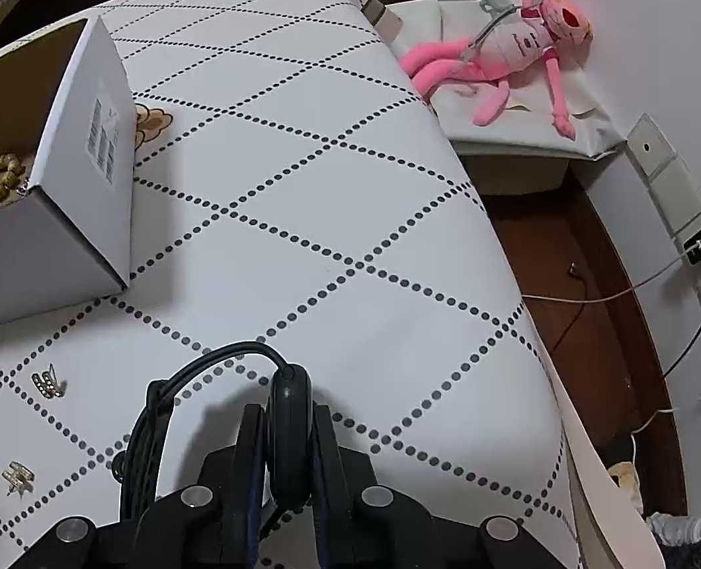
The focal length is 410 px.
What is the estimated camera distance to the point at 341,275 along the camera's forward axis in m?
0.161

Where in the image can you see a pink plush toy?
(514, 43)

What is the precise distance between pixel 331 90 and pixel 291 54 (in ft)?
0.154

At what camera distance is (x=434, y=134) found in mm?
199

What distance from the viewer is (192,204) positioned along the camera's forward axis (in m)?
0.172

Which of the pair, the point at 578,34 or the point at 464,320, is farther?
the point at 578,34

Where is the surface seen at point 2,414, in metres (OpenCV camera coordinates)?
(-0.149, 0.055, 0.122)

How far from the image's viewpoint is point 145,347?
0.142m

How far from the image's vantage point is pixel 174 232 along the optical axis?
165mm

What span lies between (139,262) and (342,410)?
0.344 feet

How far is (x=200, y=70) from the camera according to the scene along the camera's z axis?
0.710ft

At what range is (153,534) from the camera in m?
0.054

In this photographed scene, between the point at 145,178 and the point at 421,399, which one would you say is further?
the point at 145,178

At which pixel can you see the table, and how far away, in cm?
(323,194), 17.7 cm

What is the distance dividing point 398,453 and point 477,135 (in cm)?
52.4

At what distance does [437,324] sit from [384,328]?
21 millimetres

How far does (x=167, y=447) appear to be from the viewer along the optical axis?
12.7cm

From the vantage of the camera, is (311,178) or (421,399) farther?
(311,178)

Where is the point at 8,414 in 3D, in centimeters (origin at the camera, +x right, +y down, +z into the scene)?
(-14.5, 5.5, 12.2)
